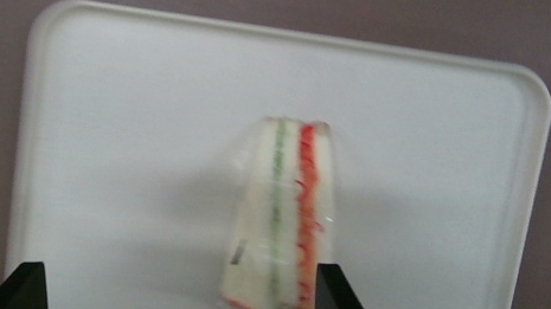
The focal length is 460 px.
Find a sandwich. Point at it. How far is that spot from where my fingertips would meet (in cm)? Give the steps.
Where the fingertips would meet: at (184, 270), depth ~ 16.3 cm
Sandwich: at (283, 230), depth ~ 34.6 cm
Forward = object depth - fingertip depth = 34.6 - 16.3 = 18.3 cm
Right of the fingertips ~ 6.1 cm
Down from the fingertips ~ 2.8 cm
Straight-line distance = sqrt(forward**2 + right**2 + down**2) = sqrt(18.3**2 + 6.1**2 + 2.8**2) = 19.5 cm
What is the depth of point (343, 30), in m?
0.33
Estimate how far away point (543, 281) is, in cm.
35.2
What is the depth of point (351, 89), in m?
0.34
